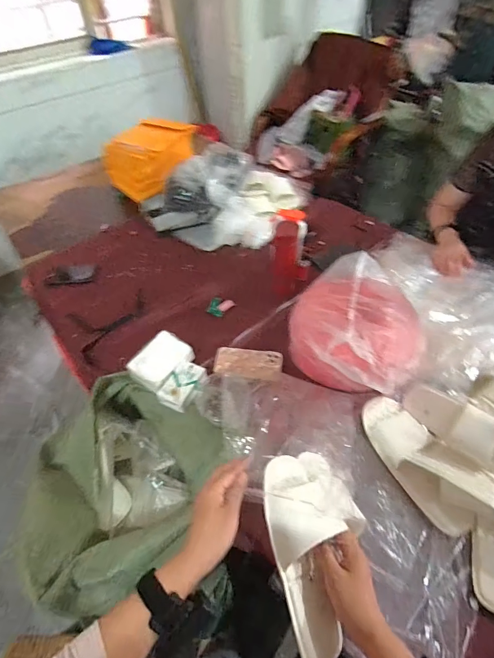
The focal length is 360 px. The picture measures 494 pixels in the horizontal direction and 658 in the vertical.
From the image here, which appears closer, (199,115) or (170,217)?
(170,217)

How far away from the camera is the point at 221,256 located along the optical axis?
115.1cm

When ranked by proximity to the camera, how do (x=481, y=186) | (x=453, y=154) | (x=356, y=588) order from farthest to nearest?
(x=453, y=154) > (x=481, y=186) > (x=356, y=588)

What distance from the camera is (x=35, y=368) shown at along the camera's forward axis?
1684mm

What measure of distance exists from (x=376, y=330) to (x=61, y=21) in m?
2.029

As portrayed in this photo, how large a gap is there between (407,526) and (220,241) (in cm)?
92.0

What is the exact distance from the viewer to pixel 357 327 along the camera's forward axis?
28.00 inches

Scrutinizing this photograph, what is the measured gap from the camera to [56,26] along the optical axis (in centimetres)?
165.6

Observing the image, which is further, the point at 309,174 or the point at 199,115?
the point at 199,115

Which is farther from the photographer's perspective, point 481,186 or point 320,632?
point 481,186

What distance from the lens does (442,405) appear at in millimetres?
715

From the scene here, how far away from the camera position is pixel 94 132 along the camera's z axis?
180.4cm

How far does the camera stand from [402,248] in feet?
3.567

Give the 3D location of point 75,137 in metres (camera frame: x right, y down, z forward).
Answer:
(-0.839, -0.938, 1.768)

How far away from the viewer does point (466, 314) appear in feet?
2.907

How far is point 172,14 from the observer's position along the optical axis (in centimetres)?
175.0

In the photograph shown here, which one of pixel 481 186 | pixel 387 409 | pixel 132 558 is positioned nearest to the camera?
pixel 132 558

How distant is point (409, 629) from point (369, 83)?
212.3 centimetres

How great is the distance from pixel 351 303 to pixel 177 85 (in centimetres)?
177.6

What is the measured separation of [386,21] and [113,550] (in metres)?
2.817

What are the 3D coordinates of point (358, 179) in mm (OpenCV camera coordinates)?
(608, -814, 1968)

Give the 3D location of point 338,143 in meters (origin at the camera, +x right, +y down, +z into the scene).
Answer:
(0.421, -0.851, 1.657)

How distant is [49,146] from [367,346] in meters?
1.773
